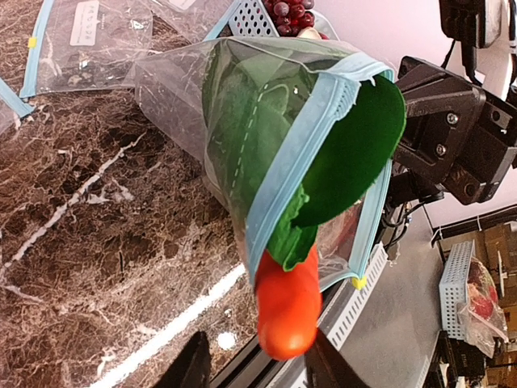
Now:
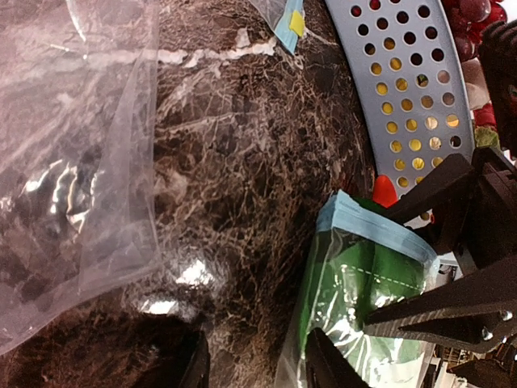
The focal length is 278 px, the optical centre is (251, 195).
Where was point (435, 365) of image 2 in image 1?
[440, 367]
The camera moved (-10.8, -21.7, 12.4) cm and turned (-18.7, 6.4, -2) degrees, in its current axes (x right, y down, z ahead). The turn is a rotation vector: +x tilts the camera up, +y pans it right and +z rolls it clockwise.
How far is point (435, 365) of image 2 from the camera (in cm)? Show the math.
In image 1: (440, 367)
Lens distortion: too large to triangulate
Estimated depth ≈ 57.4 cm
